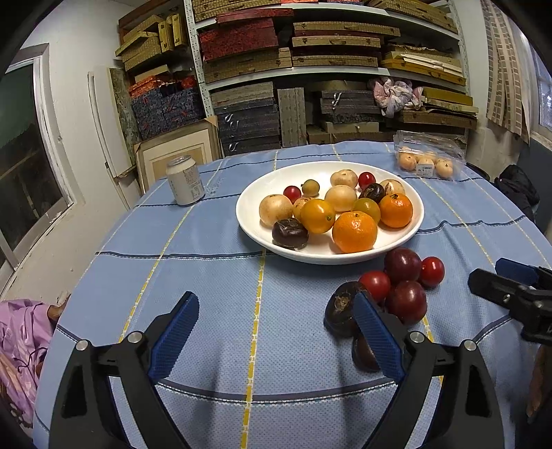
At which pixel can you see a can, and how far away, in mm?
[184,179], 363 mm

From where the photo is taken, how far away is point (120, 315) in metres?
0.197

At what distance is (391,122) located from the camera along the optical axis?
3.537ft

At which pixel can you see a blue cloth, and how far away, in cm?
(207, 276), 23.9 cm

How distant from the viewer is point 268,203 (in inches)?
10.34

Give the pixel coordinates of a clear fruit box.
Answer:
[425, 155]

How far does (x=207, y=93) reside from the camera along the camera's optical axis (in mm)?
1058

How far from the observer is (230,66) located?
3.063 ft

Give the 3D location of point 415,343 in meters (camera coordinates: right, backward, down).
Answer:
(0.054, -0.063, 0.043)

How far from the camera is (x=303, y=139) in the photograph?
1262mm

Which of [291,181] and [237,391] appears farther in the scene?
[291,181]

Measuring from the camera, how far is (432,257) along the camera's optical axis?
0.174 m

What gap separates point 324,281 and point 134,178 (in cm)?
159.3

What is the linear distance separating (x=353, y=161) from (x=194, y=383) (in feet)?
1.660

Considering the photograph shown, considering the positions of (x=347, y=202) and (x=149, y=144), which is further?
(x=149, y=144)

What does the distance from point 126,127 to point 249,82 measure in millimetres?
932

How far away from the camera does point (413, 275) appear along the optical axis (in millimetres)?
162

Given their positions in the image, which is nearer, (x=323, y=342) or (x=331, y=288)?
(x=323, y=342)

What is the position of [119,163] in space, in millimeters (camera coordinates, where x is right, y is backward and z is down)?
(-1088, -1101, -490)

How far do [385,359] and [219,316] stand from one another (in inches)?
6.46
